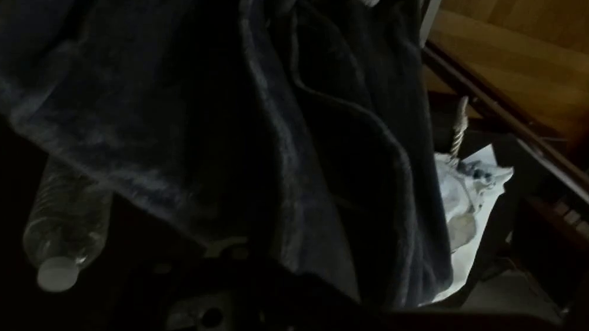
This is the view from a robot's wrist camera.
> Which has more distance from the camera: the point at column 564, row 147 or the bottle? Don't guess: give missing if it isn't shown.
point at column 564, row 147
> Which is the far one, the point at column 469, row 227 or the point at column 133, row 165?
point at column 469, row 227
